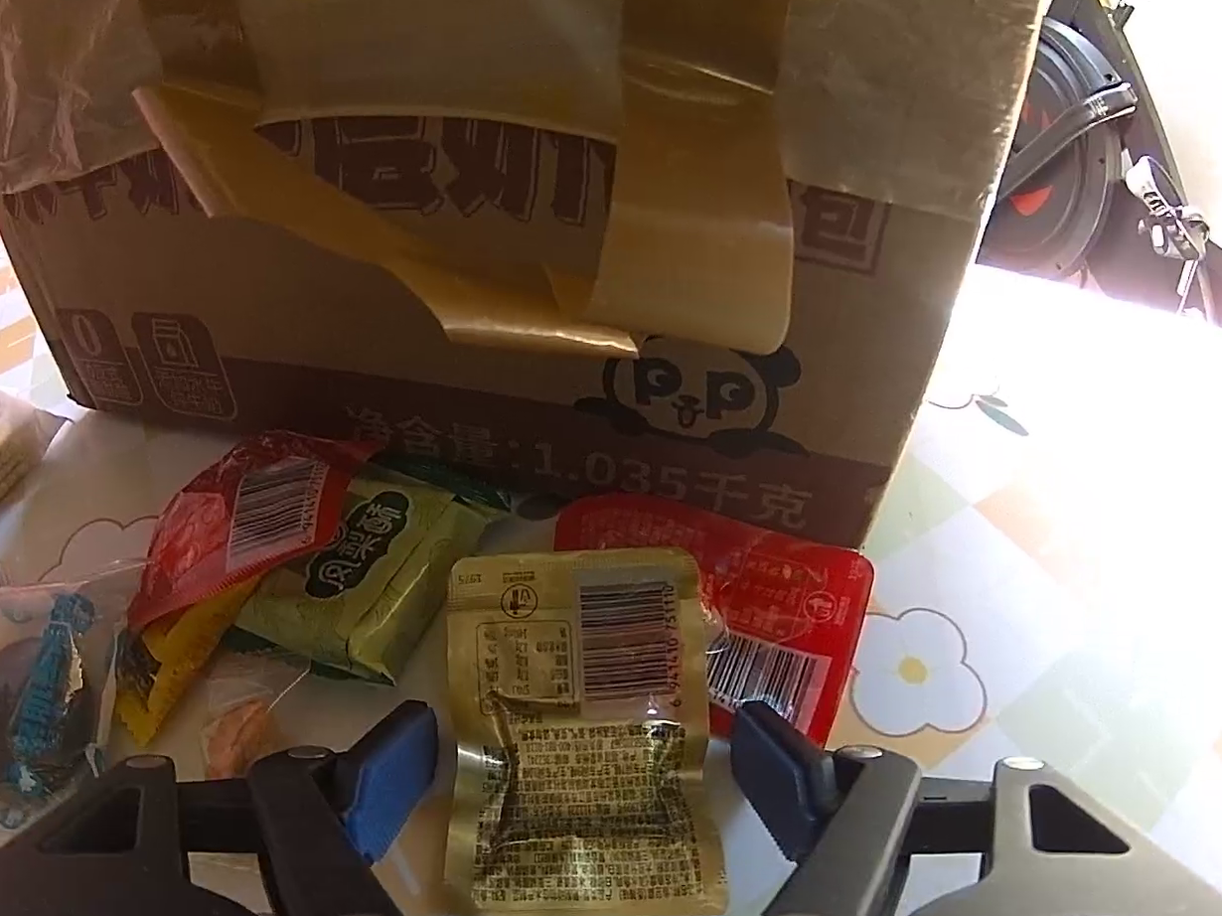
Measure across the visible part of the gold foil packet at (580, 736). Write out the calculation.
Real size ≈ 4.9 cm
Opposite edges: (458, 741), (706, 731)
Apparent size = √((706 − 458)² + (741 − 731)²) = 248 px
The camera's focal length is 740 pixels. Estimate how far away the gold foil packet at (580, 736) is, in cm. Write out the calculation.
Depth = focal length × real size ÷ apparent size = 740 × 4.9 ÷ 248 = 14.6 cm
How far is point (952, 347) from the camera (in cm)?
26.8
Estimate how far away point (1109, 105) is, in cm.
73.7
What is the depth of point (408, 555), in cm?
18.1
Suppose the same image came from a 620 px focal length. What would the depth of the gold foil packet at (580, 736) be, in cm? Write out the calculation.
Depth = focal length × real size ÷ apparent size = 620 × 4.9 ÷ 248 = 12.2 cm
